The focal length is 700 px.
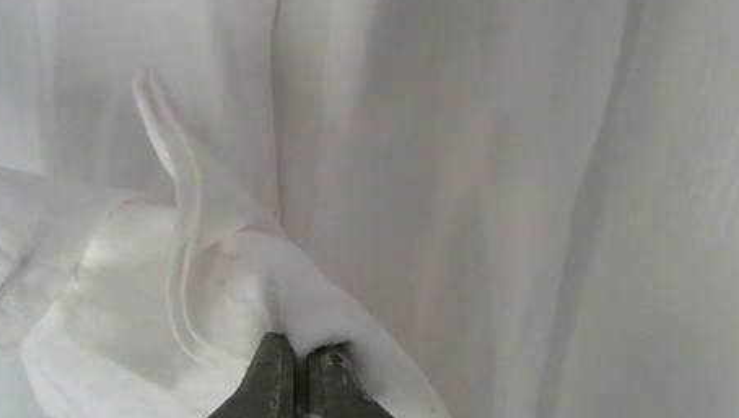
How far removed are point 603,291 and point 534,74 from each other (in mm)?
65

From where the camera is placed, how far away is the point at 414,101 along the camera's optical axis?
22.2 cm

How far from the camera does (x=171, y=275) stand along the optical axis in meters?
0.162

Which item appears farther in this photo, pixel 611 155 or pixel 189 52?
pixel 189 52

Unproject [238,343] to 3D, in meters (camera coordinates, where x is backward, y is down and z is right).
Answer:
(-0.148, 0.029, -0.029)

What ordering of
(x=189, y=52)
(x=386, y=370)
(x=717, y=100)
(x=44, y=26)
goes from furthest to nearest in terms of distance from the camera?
(x=44, y=26) → (x=189, y=52) → (x=717, y=100) → (x=386, y=370)

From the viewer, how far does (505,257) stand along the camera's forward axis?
0.217 m

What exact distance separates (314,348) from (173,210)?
6.9 centimetres

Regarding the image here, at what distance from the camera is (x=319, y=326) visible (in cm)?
13.5

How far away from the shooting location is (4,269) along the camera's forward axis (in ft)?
0.644

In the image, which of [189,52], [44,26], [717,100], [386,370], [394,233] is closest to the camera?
[386,370]

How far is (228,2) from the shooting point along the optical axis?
24.5 centimetres

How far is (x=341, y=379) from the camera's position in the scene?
0.358 ft

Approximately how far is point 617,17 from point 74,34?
206 millimetres

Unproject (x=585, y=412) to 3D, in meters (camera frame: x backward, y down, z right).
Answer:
(-0.215, 0.062, 0.065)

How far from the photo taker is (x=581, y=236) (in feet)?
0.675

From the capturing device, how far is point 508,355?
0.223 metres

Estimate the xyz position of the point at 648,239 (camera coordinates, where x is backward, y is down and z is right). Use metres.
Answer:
(-0.198, 0.009, 0.076)

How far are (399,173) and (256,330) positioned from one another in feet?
0.320

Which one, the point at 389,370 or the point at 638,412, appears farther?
the point at 638,412

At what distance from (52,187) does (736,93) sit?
18.5 cm

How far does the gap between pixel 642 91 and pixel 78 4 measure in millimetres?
211

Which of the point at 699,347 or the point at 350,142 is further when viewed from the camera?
the point at 350,142
